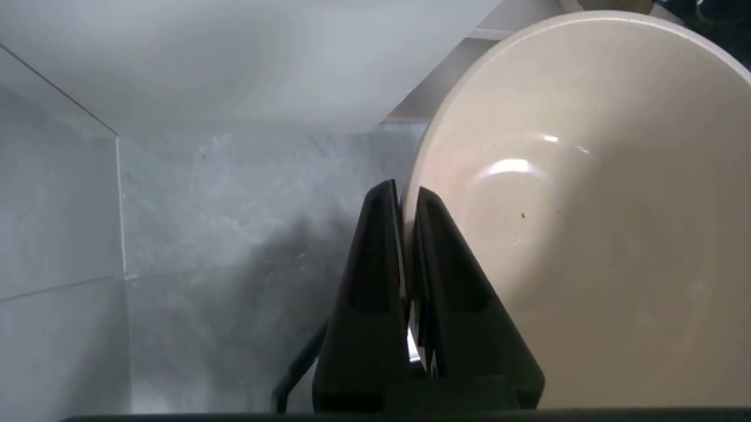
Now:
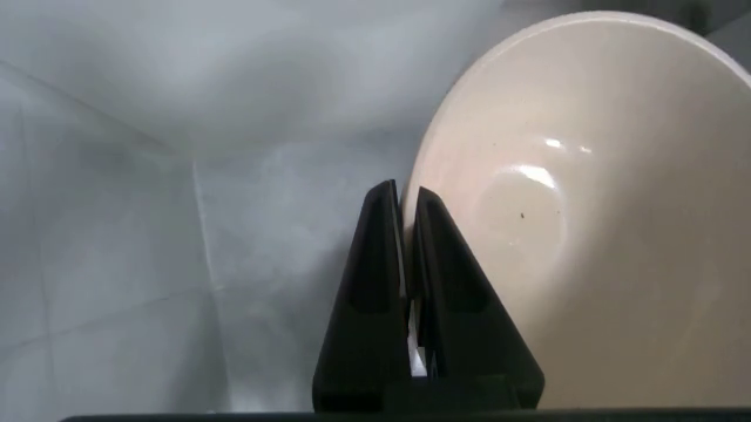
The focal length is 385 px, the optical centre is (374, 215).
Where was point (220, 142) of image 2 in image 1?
[158, 120]
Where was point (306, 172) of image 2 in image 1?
[243, 164]
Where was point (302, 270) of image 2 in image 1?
[228, 264]
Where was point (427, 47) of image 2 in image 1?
[391, 63]
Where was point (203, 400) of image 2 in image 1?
[102, 398]
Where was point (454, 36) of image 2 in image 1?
[417, 59]
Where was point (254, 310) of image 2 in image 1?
[170, 302]
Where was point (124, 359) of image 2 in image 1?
[21, 348]
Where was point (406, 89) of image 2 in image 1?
[361, 98]
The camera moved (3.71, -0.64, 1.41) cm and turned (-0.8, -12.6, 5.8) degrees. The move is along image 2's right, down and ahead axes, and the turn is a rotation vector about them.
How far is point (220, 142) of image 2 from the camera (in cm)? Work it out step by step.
Match in image 1: (158, 120)
Lens distortion: small
Without the rotation = (158, 120) rotated by (0.8, 12.6, -5.8) degrees = (250, 140)
Shift in x = 250 - 220 = 30 px
Pixels from centre = 250 - 374 = -124 px
Depth = (focal length * move right - pixels from centre * move ahead) / shift = (385 * 3.71 - (-124) * 1.41) / 30 = (1428.35 - (-174.84)) / 30 = 1603.19 / 30 = 53.4 cm
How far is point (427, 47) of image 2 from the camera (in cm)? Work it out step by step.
Match in image 1: (391, 63)
Lens distortion: small
Without the rotation = (391, 63) rotated by (0.8, 12.6, -5.8) degrees = (462, 47)
Shift in x = 462 - 427 = 35 px
Pixels from centre = 462 - 374 = 88 px
Depth = (focal length * move right - pixels from centre * move ahead) / shift = (385 * 3.71 - 88 * 1.41) / 35 = (1428.35 - 124.08) / 35 = 1304.27 / 35 = 37.3 cm
